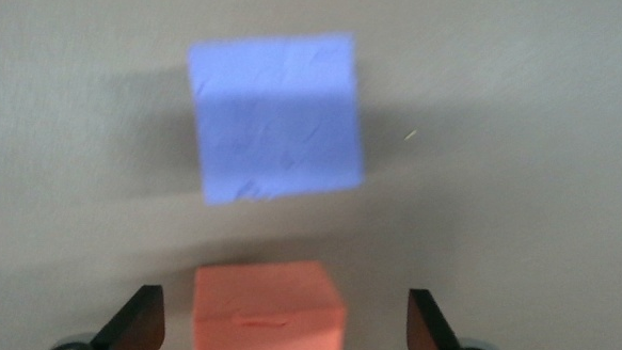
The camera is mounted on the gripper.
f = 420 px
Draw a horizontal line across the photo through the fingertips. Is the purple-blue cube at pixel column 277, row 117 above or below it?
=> above
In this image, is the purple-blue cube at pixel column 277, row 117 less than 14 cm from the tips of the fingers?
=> yes
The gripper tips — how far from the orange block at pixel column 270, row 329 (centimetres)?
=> 0.9
